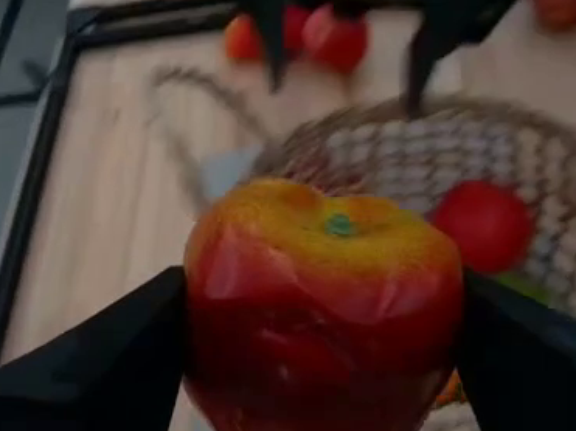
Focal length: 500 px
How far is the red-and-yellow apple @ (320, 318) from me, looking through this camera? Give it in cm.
The distance from the camera to the red-and-yellow apple @ (320, 318) is 8.2 cm.
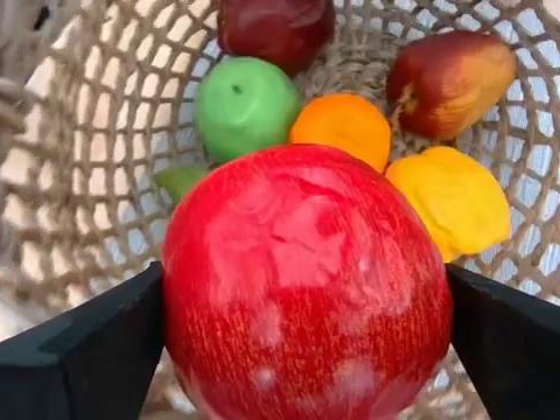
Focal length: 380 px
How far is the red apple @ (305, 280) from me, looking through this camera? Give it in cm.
The distance from the camera to the red apple @ (305, 280) is 8.0 cm.
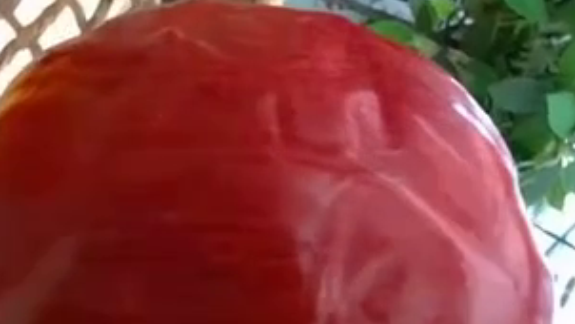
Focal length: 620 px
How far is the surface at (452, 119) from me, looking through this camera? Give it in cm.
The distance from the camera to the surface at (452, 119) is 7.8 cm.
